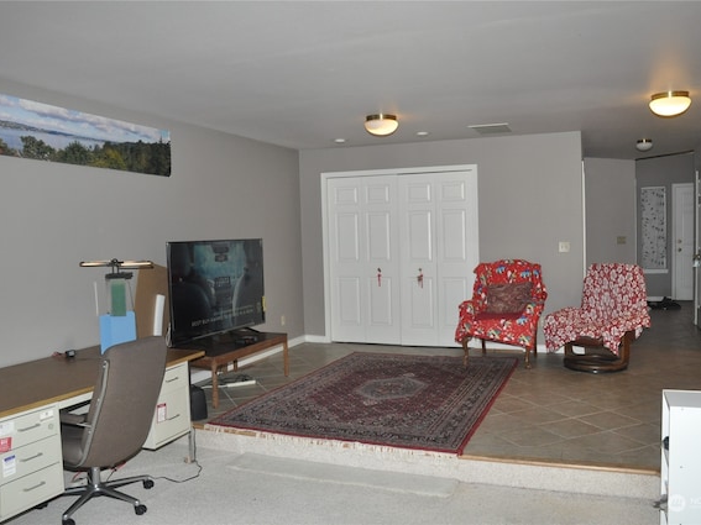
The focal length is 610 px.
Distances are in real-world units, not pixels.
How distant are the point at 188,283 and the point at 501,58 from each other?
2787 millimetres

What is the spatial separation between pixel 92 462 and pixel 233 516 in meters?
0.77

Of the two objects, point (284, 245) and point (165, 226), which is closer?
point (165, 226)

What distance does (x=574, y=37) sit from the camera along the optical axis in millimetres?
3194

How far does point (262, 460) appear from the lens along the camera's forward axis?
4025 millimetres

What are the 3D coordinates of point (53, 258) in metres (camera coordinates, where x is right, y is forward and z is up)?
(-1.98, 4.13, 0.02)

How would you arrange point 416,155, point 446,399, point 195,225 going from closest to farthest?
point 446,399
point 195,225
point 416,155

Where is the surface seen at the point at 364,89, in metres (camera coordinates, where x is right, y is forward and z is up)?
(0.09, 4.23, 1.20)

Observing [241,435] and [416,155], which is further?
[416,155]

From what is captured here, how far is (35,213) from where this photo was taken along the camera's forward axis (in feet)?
13.1

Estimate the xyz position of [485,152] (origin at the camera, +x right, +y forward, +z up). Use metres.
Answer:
(1.45, 6.55, 1.18)

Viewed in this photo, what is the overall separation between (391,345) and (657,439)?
145 inches

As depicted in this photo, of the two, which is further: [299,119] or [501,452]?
[299,119]

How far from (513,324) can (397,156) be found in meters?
2.40

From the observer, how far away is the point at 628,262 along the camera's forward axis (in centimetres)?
957

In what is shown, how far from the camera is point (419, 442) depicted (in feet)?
12.4

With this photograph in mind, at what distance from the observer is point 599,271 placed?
19.5ft

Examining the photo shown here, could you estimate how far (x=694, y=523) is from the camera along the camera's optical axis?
2.44m

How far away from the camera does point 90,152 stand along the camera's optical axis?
174 inches

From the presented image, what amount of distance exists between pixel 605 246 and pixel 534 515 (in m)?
7.27

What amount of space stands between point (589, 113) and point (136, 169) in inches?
150

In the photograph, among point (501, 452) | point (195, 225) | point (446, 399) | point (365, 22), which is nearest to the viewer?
point (365, 22)

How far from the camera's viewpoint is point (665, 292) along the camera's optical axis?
10.3m
